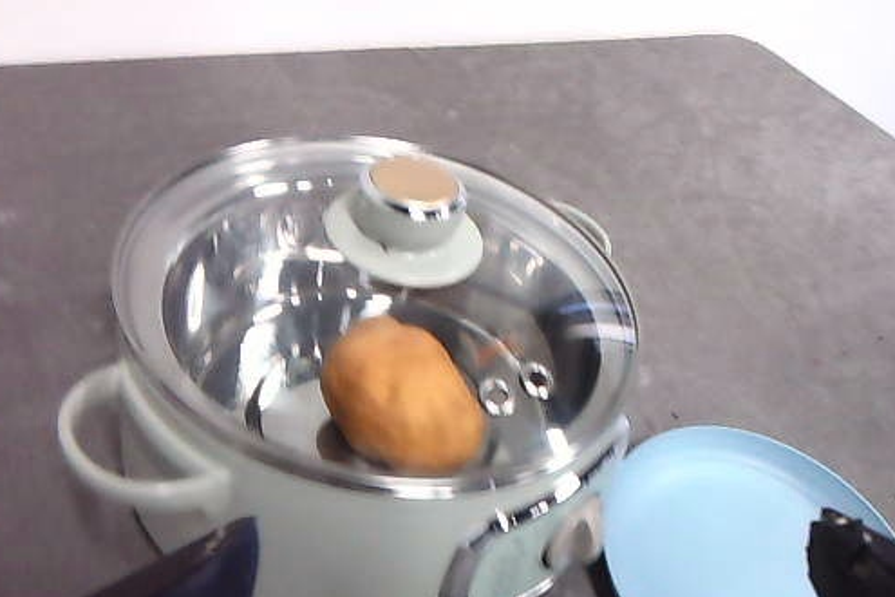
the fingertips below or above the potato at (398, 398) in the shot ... below
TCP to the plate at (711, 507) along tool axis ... 0.342 m
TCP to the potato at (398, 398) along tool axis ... 0.239 m
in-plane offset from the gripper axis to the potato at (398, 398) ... left by 0.065 m and down by 0.073 m
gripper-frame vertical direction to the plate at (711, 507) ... down
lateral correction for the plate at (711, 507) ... right
